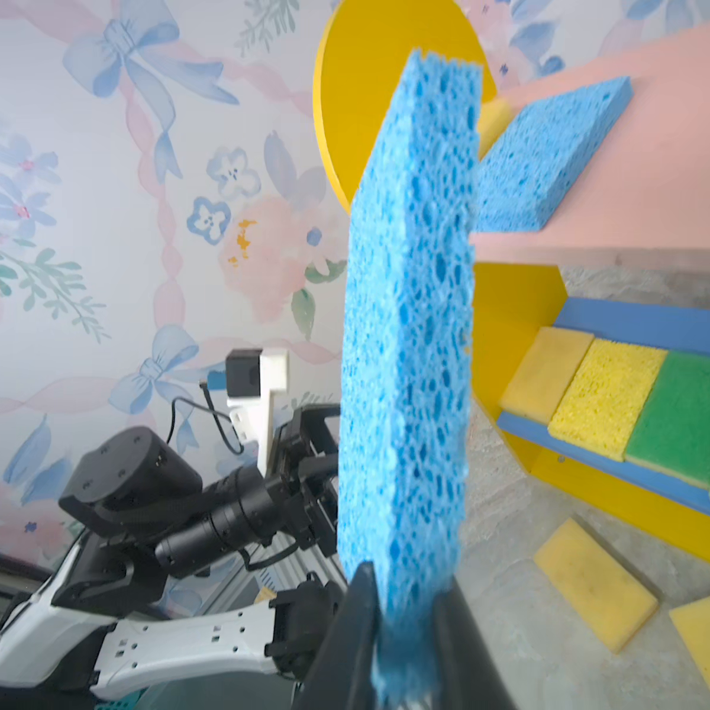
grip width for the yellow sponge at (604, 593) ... 7 cm
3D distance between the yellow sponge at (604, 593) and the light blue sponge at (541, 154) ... 42 cm
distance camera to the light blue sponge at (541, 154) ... 25 cm
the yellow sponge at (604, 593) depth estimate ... 43 cm
